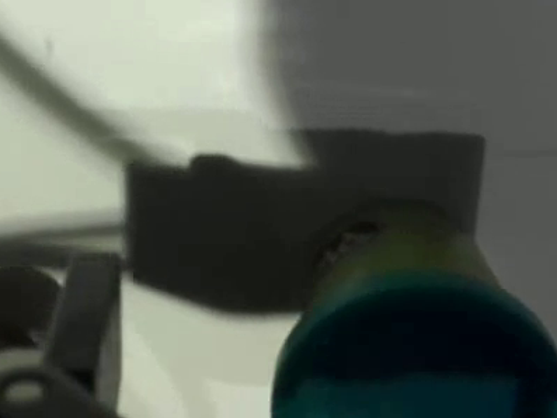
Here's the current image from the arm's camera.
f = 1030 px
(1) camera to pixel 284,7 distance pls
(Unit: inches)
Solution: 8.1 inches
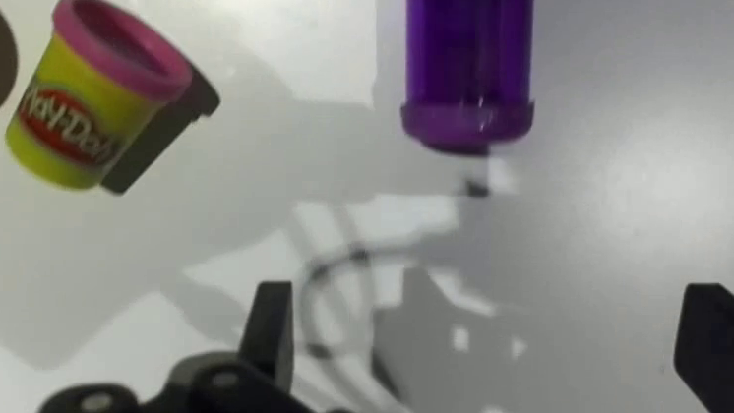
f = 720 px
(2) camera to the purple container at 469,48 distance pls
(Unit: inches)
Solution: 9.2 inches
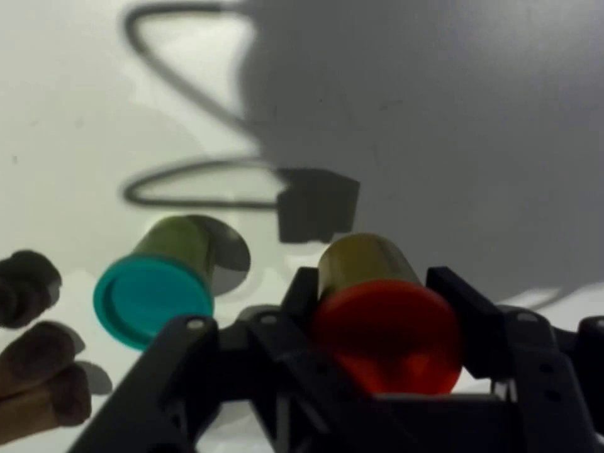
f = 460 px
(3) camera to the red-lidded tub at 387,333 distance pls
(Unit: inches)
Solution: 5.6 inches
